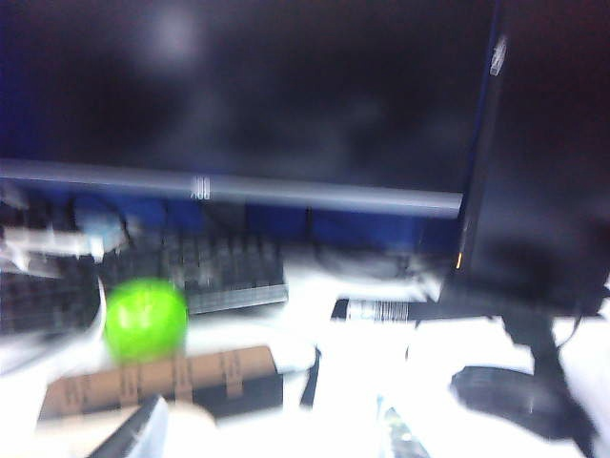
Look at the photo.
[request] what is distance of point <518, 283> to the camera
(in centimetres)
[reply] Roughly 54.2 cm
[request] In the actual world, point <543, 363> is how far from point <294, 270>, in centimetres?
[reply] Roughly 33.6 cm
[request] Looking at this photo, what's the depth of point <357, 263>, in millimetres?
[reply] Roughly 663 mm
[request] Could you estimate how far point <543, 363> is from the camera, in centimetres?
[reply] Roughly 46.4 cm
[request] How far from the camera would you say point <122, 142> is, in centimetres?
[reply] Roughly 51.7 cm
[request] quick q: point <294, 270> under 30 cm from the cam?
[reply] No
